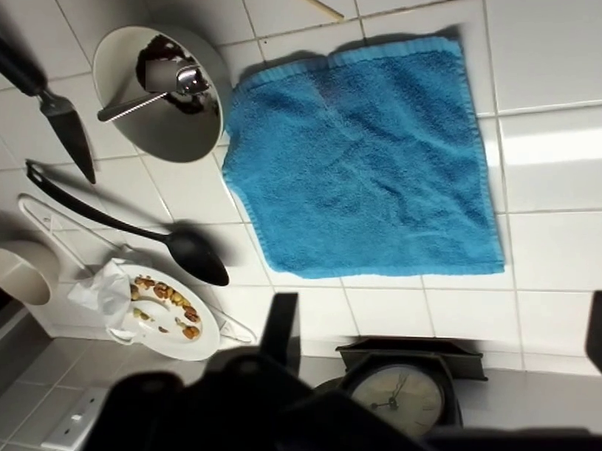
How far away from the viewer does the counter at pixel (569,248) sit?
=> 573 millimeters.
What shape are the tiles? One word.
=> Rectangular
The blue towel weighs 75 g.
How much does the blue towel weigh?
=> 75 g
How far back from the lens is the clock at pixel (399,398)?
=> 695 millimeters.
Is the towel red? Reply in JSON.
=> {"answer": "no"}
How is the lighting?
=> The lighting is uneven, with a bright glare on the tiles at the right and dark shadows at the bottom.
